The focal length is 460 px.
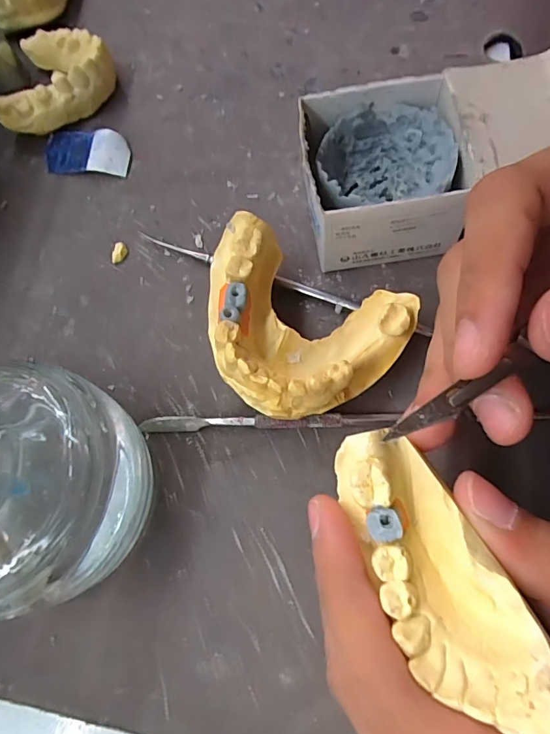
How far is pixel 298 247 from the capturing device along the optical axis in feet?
0.637

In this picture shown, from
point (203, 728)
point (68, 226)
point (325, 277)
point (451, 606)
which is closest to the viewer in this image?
point (451, 606)

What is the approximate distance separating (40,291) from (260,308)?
0.101m

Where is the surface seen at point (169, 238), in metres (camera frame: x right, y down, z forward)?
(-0.045, -0.055, 0.201)

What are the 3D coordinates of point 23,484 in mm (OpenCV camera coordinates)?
(-65, 31, 117)

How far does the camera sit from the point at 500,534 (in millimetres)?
97

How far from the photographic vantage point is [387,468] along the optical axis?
0.100 meters

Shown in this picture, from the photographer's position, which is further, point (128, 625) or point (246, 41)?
point (246, 41)

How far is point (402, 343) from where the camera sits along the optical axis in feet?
0.513

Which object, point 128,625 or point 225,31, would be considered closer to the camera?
point 128,625

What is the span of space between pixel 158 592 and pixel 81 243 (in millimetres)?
147

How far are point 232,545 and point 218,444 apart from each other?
0.036 metres

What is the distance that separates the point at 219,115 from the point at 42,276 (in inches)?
4.36

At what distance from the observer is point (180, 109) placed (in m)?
0.227

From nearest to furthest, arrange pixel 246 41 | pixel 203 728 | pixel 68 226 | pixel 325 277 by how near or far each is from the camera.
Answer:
pixel 203 728 → pixel 325 277 → pixel 68 226 → pixel 246 41

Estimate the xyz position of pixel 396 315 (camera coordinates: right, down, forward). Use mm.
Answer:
(41, -17, 153)

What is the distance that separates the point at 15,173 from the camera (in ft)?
0.728

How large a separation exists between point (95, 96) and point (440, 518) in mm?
233

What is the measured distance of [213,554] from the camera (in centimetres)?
15.2

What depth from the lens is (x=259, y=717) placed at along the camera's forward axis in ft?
0.428

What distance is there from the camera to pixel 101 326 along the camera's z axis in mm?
188

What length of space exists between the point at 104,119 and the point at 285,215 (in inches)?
4.17

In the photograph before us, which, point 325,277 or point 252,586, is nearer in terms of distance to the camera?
point 252,586
